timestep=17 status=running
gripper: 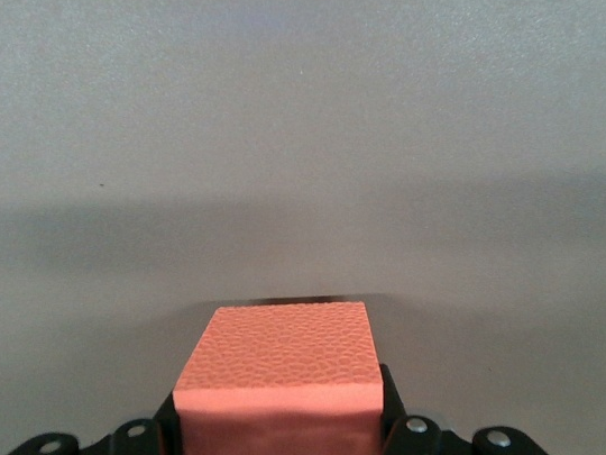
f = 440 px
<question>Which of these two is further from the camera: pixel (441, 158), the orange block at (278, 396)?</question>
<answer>Of pixel (441, 158) and the orange block at (278, 396), the camera is farther from pixel (441, 158).</answer>
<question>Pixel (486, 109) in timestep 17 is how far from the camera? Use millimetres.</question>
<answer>Looking through the camera, pixel (486, 109) in timestep 17 is about 171 mm away.</answer>
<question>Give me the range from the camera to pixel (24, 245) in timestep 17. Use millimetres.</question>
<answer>The camera sees pixel (24, 245) in timestep 17 at a depth of 193 mm.</answer>
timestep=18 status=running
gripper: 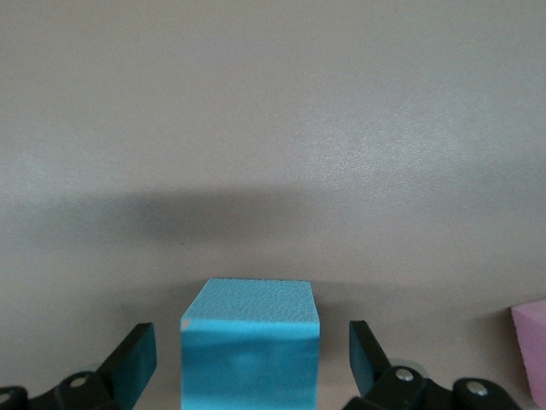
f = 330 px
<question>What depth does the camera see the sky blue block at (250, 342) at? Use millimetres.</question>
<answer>From where the picture was taken, the sky blue block at (250, 342) is about 136 mm away.</answer>
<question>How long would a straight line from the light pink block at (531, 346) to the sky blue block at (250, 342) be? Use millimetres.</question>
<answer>From the light pink block at (531, 346) to the sky blue block at (250, 342) it is 155 mm.</answer>
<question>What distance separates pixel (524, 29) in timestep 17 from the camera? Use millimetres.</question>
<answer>Pixel (524, 29) in timestep 17 appears at a camera distance of 164 mm.</answer>
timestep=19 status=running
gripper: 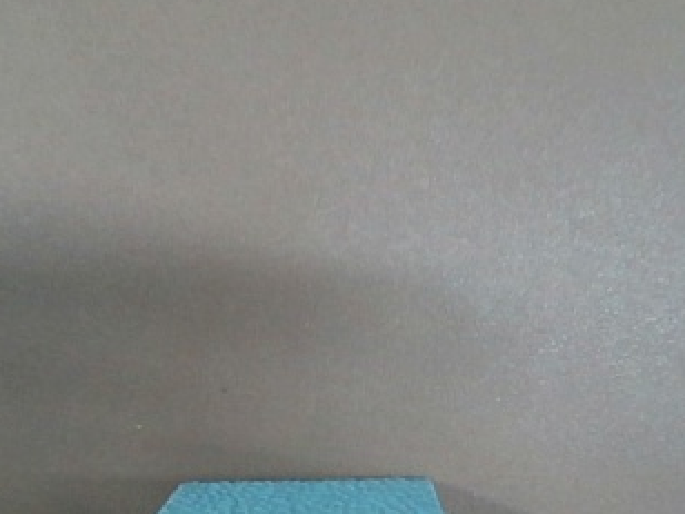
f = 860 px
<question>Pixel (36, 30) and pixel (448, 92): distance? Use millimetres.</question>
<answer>The distance from pixel (36, 30) to pixel (448, 92) is 95 mm.</answer>
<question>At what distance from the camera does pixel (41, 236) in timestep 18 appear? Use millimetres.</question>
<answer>From where the picture was taken, pixel (41, 236) in timestep 18 is about 194 mm away.</answer>
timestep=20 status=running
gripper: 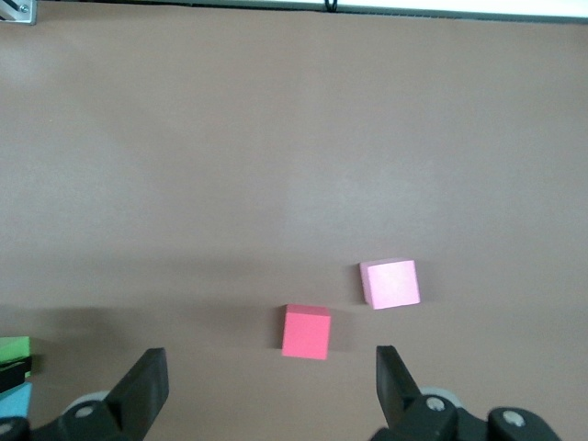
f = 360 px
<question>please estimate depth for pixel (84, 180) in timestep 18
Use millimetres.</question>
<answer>From where the picture was taken, pixel (84, 180) in timestep 18 is about 191 mm away.</answer>
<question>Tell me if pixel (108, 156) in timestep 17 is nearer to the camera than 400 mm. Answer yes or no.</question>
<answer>yes</answer>
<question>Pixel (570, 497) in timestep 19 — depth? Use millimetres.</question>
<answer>The depth of pixel (570, 497) in timestep 19 is 196 mm.</answer>
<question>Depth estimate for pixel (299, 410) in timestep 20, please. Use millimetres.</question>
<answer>Measured from the camera, pixel (299, 410) in timestep 20 is 537 mm away.</answer>
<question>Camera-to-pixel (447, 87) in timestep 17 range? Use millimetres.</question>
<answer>The z-distance from the camera to pixel (447, 87) in timestep 17 is 170 mm.</answer>
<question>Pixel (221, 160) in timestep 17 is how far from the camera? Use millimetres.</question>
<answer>Pixel (221, 160) in timestep 17 is at a depth of 180 mm.</answer>
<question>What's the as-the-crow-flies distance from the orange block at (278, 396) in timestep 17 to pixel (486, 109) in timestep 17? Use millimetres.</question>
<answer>Measured point to point, the orange block at (278, 396) in timestep 17 and pixel (486, 109) in timestep 17 are 134 mm apart.</answer>
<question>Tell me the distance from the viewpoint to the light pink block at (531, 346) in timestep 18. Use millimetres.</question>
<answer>The light pink block at (531, 346) in timestep 18 is at a depth of 176 mm.</answer>
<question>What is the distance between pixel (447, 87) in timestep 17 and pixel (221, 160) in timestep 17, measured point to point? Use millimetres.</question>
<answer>A straight line from pixel (447, 87) in timestep 17 to pixel (221, 160) in timestep 17 would be 96 mm long.</answer>
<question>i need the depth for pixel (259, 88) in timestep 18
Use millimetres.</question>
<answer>The camera is separated from pixel (259, 88) in timestep 18 by 184 mm.</answer>
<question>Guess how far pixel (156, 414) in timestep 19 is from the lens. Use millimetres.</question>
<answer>The depth of pixel (156, 414) in timestep 19 is 199 mm.</answer>
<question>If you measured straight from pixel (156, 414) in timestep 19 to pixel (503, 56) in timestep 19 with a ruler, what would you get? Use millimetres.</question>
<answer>Taking depth into account, pixel (156, 414) in timestep 19 and pixel (503, 56) in timestep 19 are 114 mm apart.</answer>
